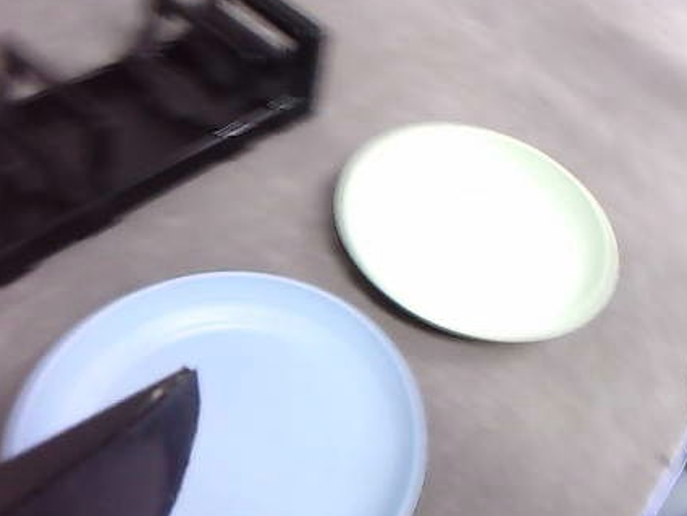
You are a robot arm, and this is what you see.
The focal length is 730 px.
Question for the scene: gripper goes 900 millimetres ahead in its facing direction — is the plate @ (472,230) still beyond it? no
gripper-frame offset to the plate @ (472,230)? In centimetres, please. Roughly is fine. You'd move 2 centimetres right, 11 centimetres down and 40 centimetres forward.
